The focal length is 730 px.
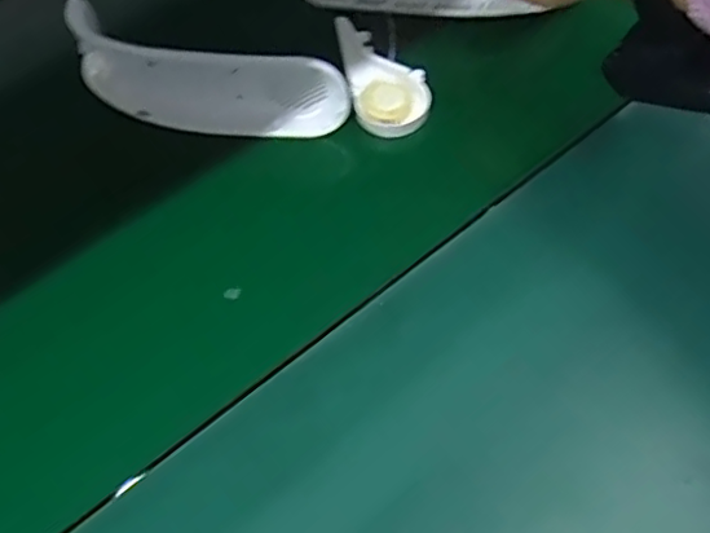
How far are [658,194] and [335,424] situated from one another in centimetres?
24.1

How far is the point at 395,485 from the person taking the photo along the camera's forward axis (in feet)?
1.492

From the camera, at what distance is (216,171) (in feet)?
1.537

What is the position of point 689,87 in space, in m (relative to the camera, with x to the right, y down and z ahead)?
(0.167, -0.090, 0.371)

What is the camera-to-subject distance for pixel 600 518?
420 millimetres

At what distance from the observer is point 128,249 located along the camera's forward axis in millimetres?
457

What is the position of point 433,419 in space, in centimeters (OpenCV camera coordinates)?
(4.9, 9.6, 45.7)

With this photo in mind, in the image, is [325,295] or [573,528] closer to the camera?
[573,528]

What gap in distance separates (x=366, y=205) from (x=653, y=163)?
17.5 cm

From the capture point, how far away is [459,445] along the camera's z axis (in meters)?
0.453

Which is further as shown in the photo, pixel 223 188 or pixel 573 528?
pixel 223 188

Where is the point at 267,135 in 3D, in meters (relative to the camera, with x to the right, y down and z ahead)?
(-0.057, -0.084, 0.461)

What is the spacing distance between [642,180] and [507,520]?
0.716ft

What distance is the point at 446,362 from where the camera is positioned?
1.498 feet

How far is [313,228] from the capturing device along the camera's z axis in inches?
18.75

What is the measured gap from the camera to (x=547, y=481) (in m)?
0.435

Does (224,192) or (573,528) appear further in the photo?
(224,192)

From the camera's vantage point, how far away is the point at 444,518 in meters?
0.446

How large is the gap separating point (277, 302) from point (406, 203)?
0.351 feet

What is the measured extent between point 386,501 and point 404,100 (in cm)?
25.1

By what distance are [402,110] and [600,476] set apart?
0.247 meters
